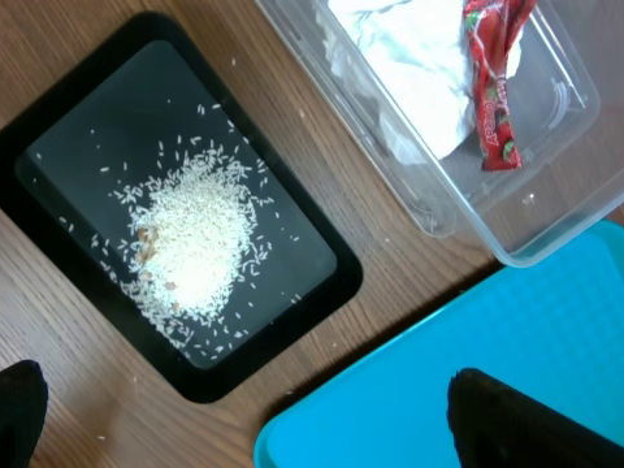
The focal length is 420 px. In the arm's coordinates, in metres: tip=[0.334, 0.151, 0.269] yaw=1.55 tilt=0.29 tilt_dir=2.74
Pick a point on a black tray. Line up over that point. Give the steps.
Black tray: pixel (122, 104)
Where the gripper would land: (215, 214)
Gap right in the picture ≈ -0.075 m
Gap up in the picture ≈ 0.090 m
Picture right, in the arm's axes = (cos(yaw), sin(yaw)) = (cos(1.55), sin(1.55)) = (0.021, 1.000)
Picture up, in the arm's axes = (-sin(yaw), cos(yaw)) = (-1.000, 0.021)
Move = gap right × picture right + gap up × picture up = -0.075 × (0.021, 1.000) + 0.090 × (-1.000, 0.021) = (-0.092, -0.073) m
New position = tip + move = (0.334, 0.151) + (-0.092, -0.073) = (0.242, 0.078) m
Distance to move = √((-0.092)² + (-0.073)²) = 0.117 m
Lined up already (within 0.02 m)? 0.117 ≥ 0.02, so no
